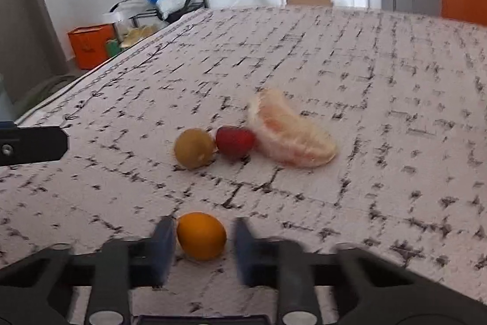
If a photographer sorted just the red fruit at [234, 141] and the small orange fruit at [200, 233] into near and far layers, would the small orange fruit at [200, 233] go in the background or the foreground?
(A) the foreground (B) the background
A
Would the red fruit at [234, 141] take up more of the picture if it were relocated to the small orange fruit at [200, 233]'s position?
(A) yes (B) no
A
